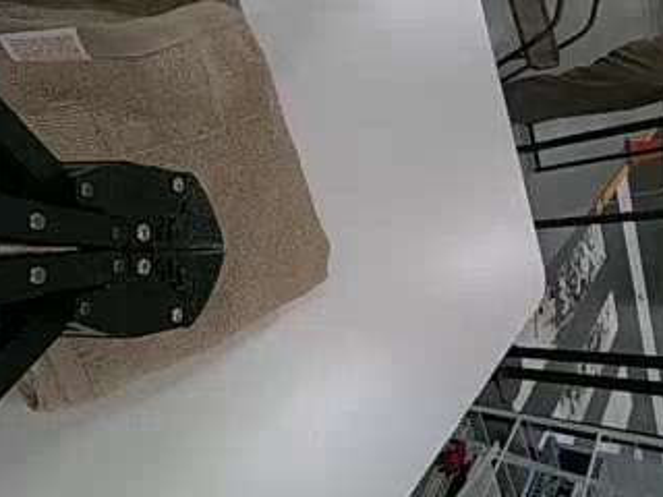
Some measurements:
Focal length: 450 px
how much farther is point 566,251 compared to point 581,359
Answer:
roughly 1.42 m
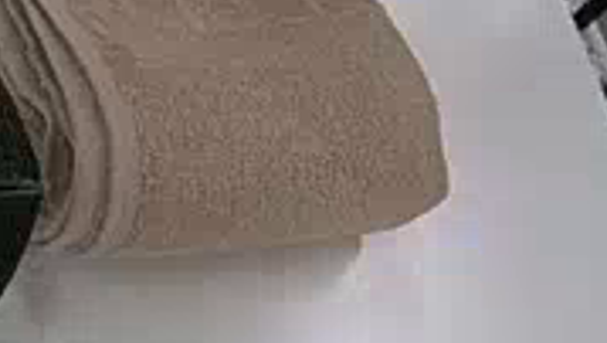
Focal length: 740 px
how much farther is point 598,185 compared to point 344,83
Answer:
roughly 0.23 m
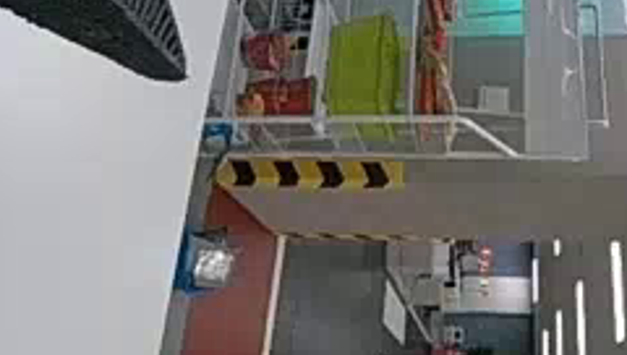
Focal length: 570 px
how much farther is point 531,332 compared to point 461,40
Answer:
roughly 8.05 m
